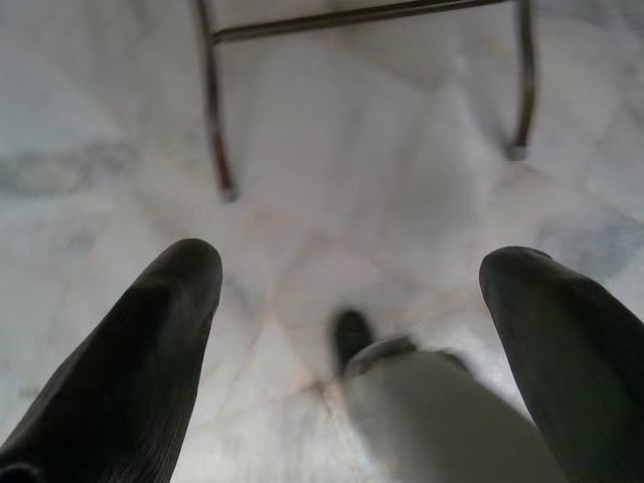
What is the distance between the camera and the pale floor at pixel (383, 161)?
A. 375.3 centimetres
B. 115.6 centimetres
C. 64.1 centimetres
D. 208.3 centimetres
C
Give the 3D distance separating the spot at (602, 267) and the pale floor at pixel (383, 161).
A. 57.2 centimetres
B. 23.9 centimetres
C. 37.0 centimetres
C
Find the depth of the spot at (457, 105).
A. 64.5 centimetres
B. 131.3 centimetres
A
is the spot at (179, 185) nearer to camera compared to the spot at (176, 405)
A. No
B. Yes
A
depth from camera for the spot at (42, 172)
A. 31.5 centimetres
B. 14.9 centimetres
C. 66.9 centimetres
C
Compute the depth of the spot at (465, 312) in camera coordinates.
A. 213.6 centimetres
B. 62.4 centimetres
C. 115.4 centimetres
D. 395.3 centimetres
B
